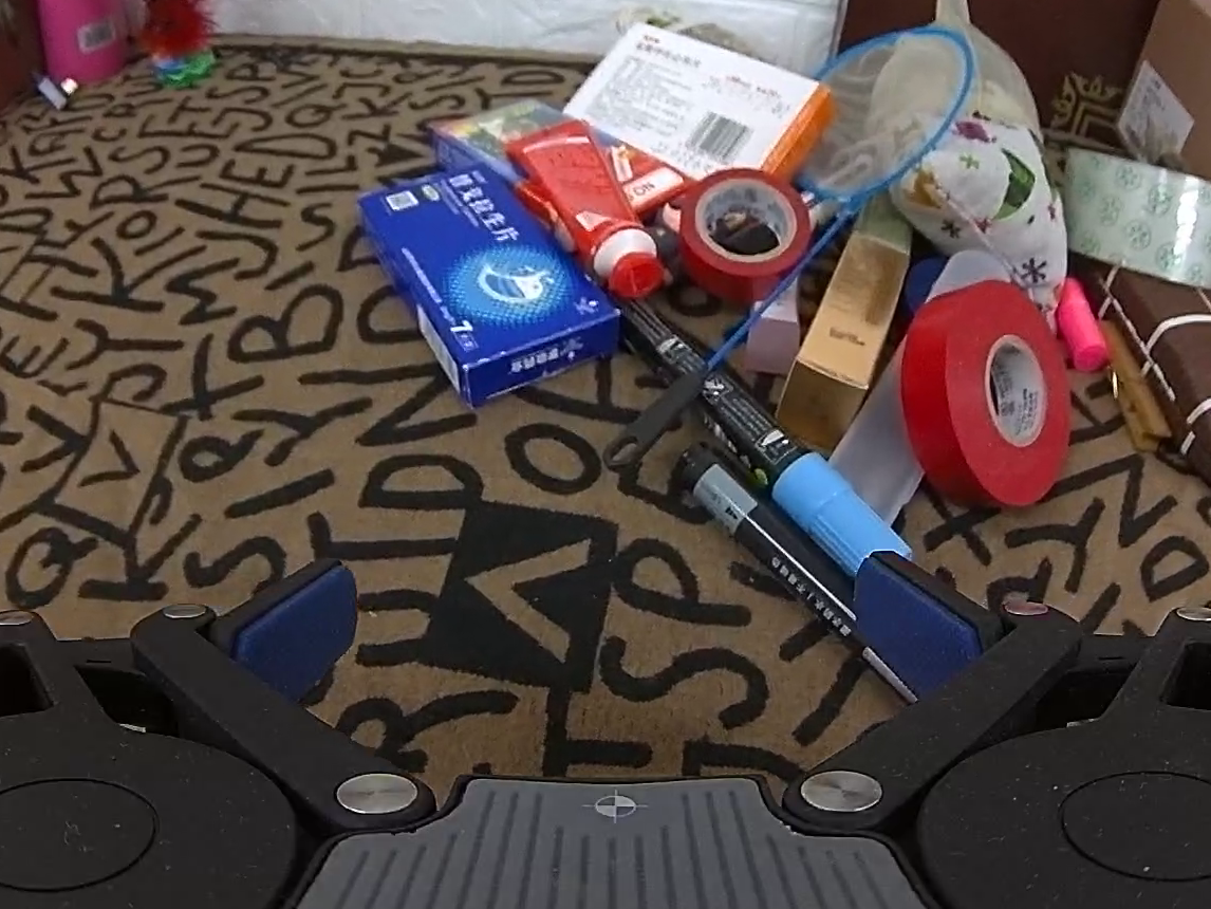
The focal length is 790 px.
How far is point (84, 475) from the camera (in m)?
0.22
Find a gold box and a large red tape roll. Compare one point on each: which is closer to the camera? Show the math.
Gold box: at (851, 316), depth: about 25.5 cm
Large red tape roll: at (988, 390), depth: about 22.7 cm
Comparison: 22.7 < 25.5
Closer to the camera: large red tape roll
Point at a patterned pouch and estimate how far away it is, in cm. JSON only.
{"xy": [994, 196], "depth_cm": 26.6}
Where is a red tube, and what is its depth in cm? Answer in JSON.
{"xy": [594, 212], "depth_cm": 27.8}
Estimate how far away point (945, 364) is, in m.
0.22
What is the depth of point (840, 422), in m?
0.25
